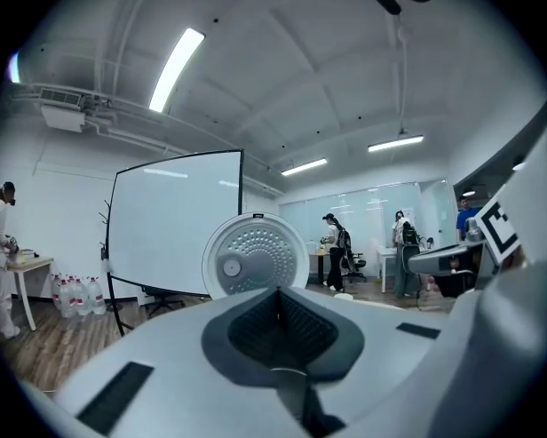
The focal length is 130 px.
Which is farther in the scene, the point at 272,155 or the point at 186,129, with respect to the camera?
the point at 272,155

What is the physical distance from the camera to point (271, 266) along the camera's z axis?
0.32 m

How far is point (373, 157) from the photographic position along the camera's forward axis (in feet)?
10.39

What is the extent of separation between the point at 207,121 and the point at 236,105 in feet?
2.70

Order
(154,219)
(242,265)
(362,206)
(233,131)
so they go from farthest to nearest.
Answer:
(362,206) → (233,131) → (154,219) → (242,265)

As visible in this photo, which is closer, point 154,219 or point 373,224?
point 154,219

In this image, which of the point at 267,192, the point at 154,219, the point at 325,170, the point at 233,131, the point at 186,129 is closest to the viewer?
the point at 154,219

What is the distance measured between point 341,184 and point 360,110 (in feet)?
6.78

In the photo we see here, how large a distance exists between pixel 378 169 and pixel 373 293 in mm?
3218

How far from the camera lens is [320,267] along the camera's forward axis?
3164mm

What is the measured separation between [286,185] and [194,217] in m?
4.49

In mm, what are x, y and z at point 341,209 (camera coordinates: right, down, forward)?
(1986, -291, 3661)

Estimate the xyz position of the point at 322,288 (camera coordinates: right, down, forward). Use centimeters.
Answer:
(108.6, 153.1, 265.3)

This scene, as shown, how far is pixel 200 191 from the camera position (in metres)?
0.73

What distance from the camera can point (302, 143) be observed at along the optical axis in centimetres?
343.4

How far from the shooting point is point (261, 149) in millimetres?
3798

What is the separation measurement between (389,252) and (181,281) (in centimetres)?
312.6

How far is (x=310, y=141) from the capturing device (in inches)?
129.44

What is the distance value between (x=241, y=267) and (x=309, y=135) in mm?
3883

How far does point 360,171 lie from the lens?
339.0 cm

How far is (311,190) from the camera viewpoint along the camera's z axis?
430.0cm

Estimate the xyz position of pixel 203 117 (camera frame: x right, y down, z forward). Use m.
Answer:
(-1.566, -2.284, 2.404)

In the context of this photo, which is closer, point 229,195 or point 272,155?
point 229,195
